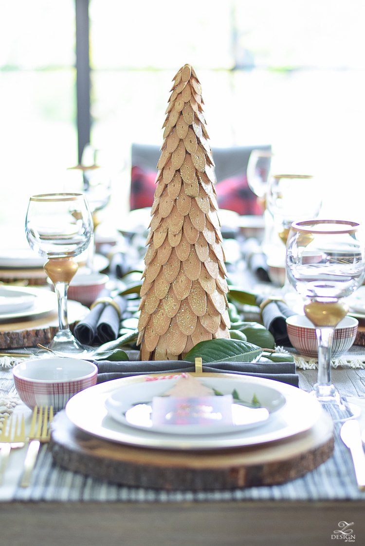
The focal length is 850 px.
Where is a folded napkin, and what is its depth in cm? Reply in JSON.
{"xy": [184, 365], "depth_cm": 110.1}
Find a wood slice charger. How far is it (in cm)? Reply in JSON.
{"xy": [192, 463], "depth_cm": 82.2}
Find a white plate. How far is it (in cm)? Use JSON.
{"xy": [116, 432], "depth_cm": 86.5}
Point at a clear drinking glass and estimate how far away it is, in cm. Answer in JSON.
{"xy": [60, 247], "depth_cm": 125.0}
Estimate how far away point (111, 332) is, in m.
1.315
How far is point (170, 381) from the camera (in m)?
0.984
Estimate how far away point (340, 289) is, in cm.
100.8
